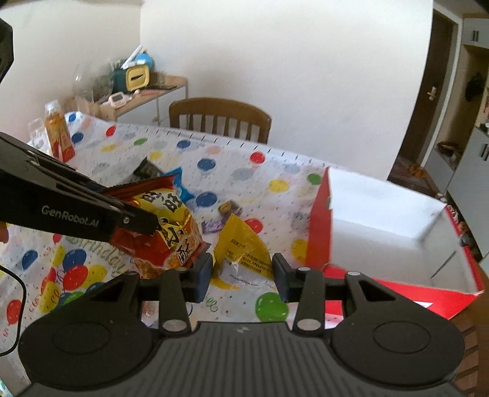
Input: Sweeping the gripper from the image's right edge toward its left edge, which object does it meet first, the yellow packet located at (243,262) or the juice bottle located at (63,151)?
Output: the yellow packet
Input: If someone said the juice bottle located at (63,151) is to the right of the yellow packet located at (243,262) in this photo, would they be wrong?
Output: yes
